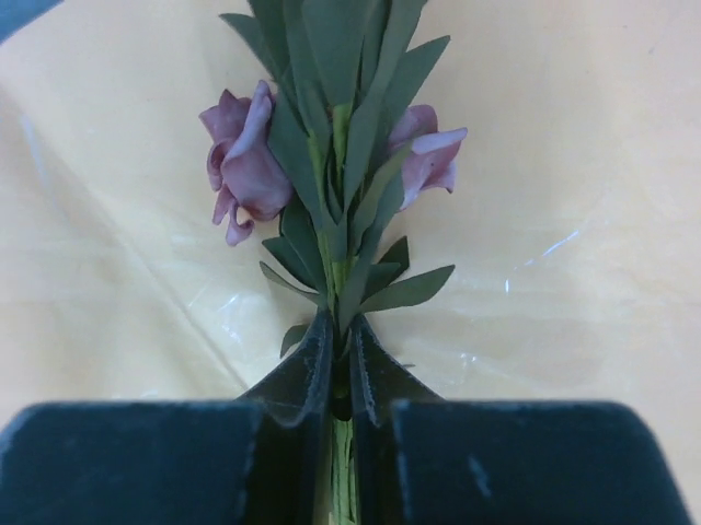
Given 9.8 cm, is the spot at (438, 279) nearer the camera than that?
Nope

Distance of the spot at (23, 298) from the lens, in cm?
Roughly 15.4 cm from the viewpoint.

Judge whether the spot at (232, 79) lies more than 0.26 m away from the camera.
Nope

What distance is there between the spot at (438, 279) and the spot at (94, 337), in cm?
Around 12.9 cm.

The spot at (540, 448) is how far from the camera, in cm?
Its depth is about 3.2 cm.

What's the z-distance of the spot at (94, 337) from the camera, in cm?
Maybe 15.7 cm.

